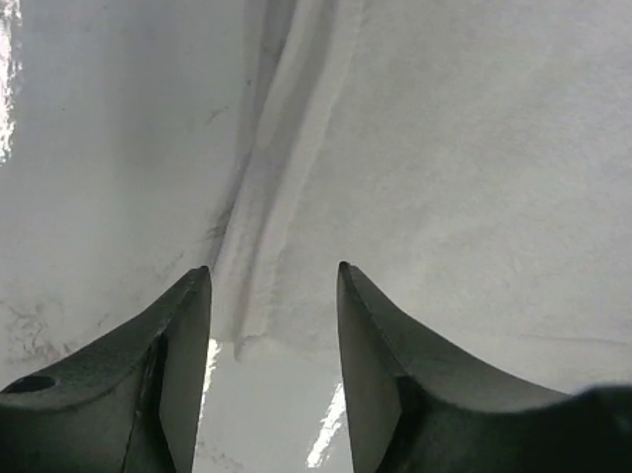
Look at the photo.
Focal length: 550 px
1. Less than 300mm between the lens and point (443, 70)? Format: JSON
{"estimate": true}
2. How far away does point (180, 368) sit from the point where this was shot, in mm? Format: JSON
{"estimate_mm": 101}
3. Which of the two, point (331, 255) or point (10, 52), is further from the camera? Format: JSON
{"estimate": "point (331, 255)"}
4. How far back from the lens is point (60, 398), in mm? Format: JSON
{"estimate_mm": 66}
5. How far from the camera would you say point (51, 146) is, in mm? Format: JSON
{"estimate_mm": 161}
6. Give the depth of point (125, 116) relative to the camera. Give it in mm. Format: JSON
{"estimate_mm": 164}
